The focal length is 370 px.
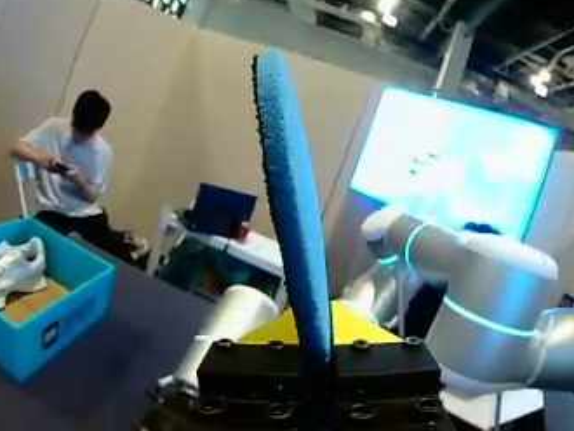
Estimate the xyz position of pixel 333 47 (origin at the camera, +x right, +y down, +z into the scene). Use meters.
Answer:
(0.888, -3.334, 6.757)

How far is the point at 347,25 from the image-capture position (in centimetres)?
658.1

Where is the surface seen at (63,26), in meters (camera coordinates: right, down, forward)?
(-1.510, -1.152, 1.853)

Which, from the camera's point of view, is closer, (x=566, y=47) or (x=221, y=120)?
(x=221, y=120)

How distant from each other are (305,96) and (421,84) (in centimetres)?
517.5

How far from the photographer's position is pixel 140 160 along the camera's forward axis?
2714 mm

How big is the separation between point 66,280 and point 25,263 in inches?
6.42

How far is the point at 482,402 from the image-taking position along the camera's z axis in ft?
3.989

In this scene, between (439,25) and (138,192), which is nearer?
(138,192)

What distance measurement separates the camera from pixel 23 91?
178.0cm

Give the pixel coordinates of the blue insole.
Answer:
[296, 259]

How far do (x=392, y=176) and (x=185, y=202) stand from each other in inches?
59.97

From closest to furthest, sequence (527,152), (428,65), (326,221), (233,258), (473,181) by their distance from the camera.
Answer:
(527,152)
(473,181)
(233,258)
(326,221)
(428,65)

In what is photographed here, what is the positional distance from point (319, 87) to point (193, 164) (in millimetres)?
1067

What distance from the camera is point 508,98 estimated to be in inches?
240.26

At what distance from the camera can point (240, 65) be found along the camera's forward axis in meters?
2.512

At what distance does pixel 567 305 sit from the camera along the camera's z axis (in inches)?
76.67

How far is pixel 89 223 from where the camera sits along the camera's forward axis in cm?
192.5
